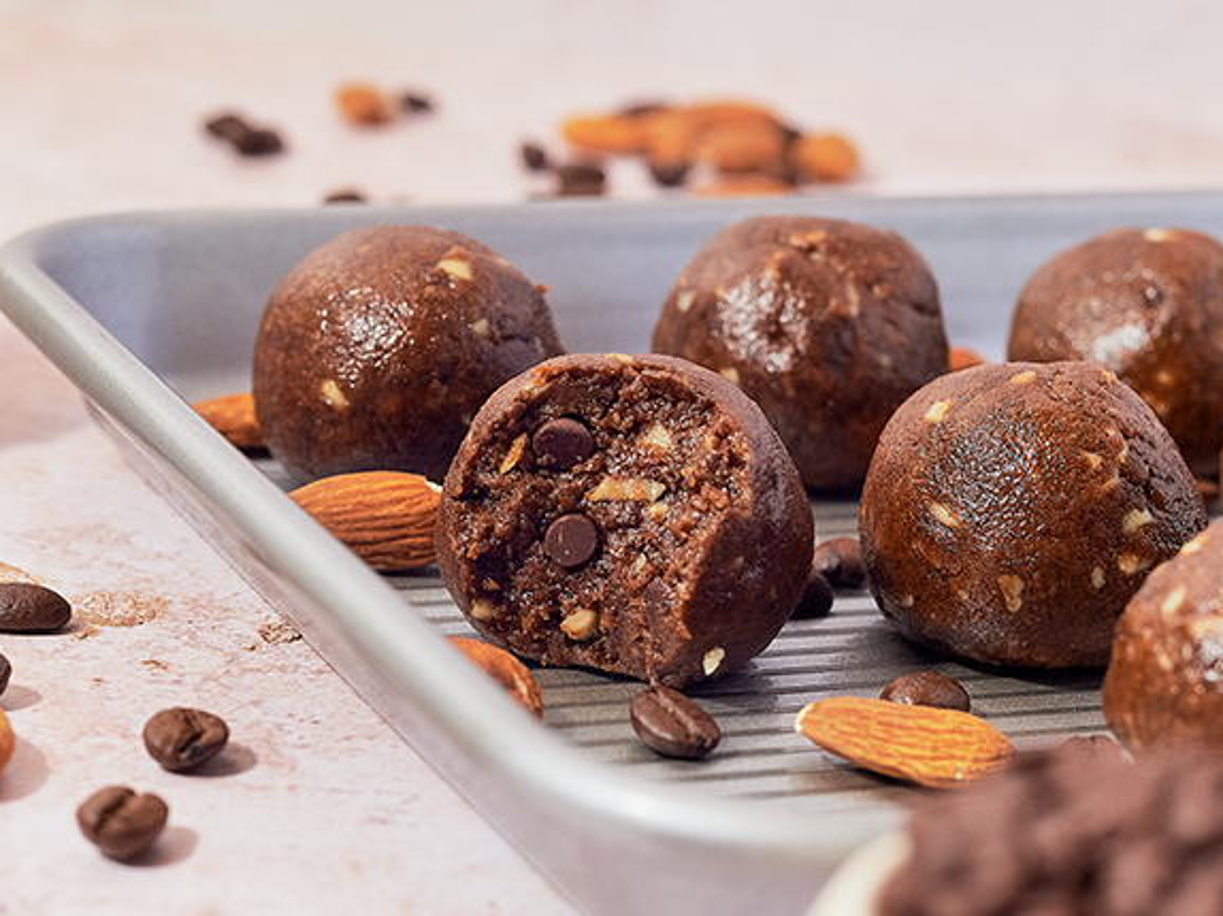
> From this vantage point, how far off is the spot at pixel (755, 542)?
approx. 316 mm
> Report the depth value at the whole almond at (906, 740).
approx. 297 mm
> Roughly how far is the whole almond at (906, 740) from the spot at pixel (755, 542) in the actual scene?
approx. 30 mm
> Guess how far the spot at pixel (1121, 548) is from the lens.
approx. 322 mm
